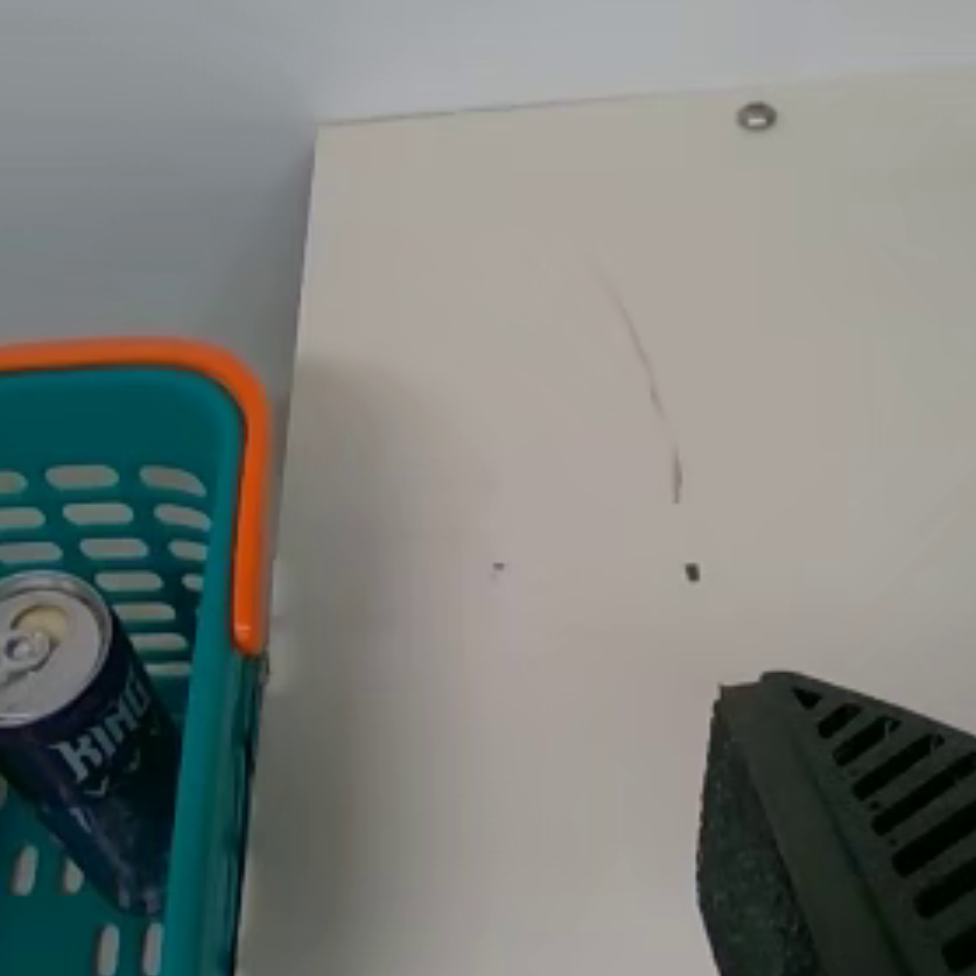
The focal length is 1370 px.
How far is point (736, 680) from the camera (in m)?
0.387
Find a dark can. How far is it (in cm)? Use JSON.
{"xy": [43, 683], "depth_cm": 40.4}
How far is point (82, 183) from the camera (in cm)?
57.3
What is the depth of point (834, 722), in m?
0.111
